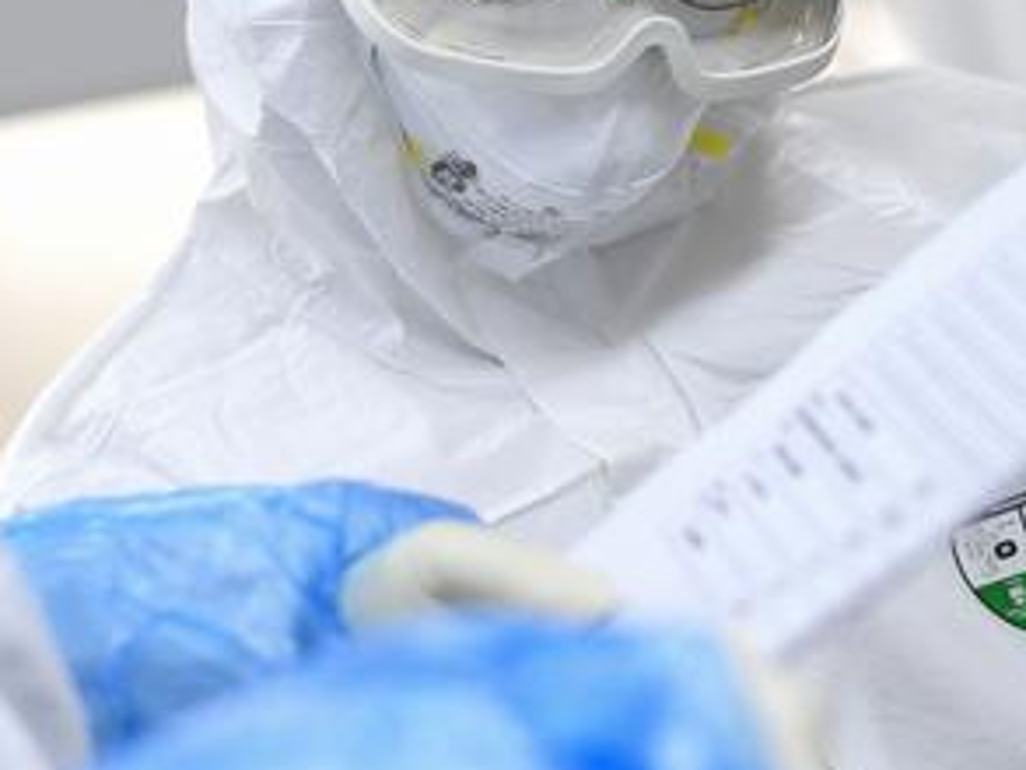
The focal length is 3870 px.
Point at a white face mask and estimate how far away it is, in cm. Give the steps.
Position in the image: (548, 152)
Opposite edges: (407, 148), (719, 159)
Apparent size = √((719 - 407)² + (159 - 148)²) = 312 px
Real size ≈ 10.1 cm
Distance = focal length · real size / apparent size = 3870 · 10.1 / 312 = 125.3 cm
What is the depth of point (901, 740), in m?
1.250
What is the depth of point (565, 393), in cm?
129.9
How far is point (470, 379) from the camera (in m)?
1.307
